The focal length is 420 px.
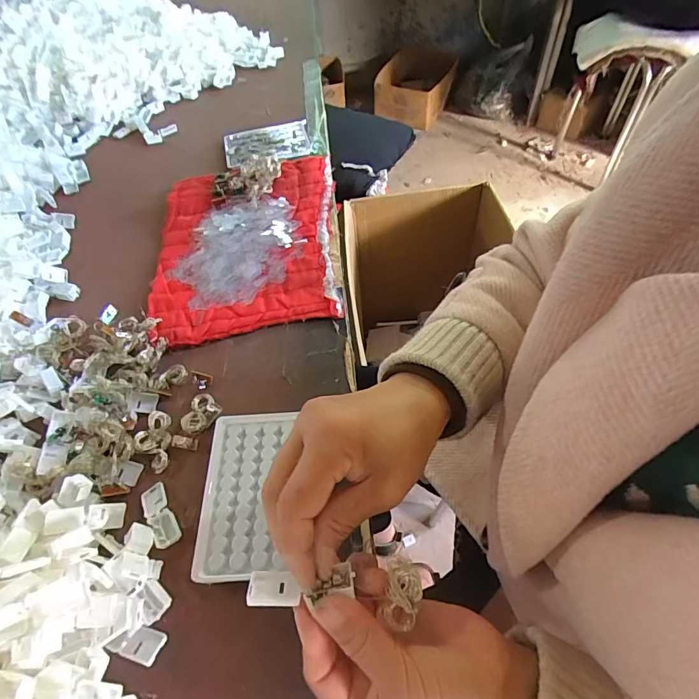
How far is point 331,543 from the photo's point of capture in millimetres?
225

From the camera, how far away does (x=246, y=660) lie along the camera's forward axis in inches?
11.64

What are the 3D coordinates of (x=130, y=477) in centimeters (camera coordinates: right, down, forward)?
(-19.3, 11.3, 37.5)

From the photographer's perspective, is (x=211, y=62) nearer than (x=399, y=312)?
Yes

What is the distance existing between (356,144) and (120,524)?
0.94m

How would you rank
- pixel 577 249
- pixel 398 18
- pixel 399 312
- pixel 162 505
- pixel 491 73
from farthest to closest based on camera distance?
pixel 398 18 → pixel 491 73 → pixel 399 312 → pixel 162 505 → pixel 577 249

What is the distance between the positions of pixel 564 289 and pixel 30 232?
2.151 feet

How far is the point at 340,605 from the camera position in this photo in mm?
214

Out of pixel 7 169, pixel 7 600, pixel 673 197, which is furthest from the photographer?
pixel 7 169

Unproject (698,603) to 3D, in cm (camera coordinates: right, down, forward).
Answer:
(13.7, 10.0, 16.7)

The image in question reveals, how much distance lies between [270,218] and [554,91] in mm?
1798

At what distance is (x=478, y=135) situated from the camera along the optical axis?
1.89 m

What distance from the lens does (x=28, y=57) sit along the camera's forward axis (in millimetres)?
751

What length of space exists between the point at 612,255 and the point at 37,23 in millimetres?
1072

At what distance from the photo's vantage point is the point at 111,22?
32.94 inches

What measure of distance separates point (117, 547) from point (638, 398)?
0.38 metres

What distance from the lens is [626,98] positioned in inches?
66.73

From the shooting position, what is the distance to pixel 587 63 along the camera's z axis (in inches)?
55.70

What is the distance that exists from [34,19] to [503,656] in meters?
1.17

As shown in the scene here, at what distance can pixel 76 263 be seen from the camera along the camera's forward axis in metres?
0.57

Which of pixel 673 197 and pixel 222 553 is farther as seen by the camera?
pixel 222 553

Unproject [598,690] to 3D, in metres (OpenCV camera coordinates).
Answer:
(0.130, 0.178, 0.222)
